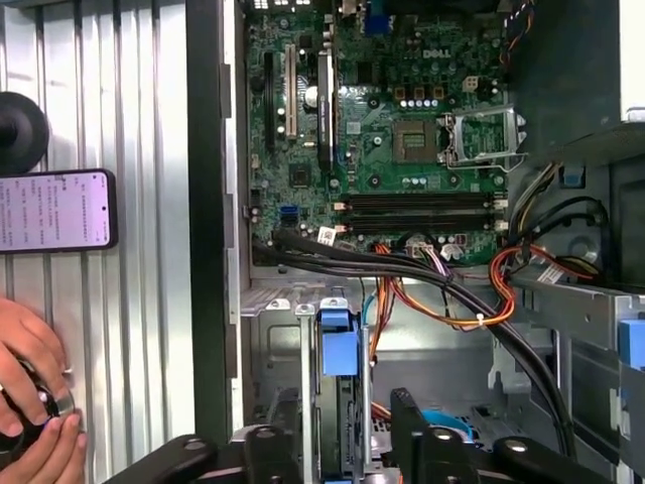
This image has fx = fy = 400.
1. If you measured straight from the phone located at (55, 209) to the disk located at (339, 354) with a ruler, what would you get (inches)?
around 12.9 in
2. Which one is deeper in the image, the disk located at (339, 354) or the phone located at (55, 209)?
the phone
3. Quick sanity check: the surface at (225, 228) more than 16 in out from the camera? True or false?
false
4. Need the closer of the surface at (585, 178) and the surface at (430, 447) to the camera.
the surface at (430, 447)
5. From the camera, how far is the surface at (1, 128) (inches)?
around 14.9 in
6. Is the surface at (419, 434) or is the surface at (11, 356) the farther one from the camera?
the surface at (11, 356)
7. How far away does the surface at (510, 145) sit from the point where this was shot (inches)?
around 13.9 in
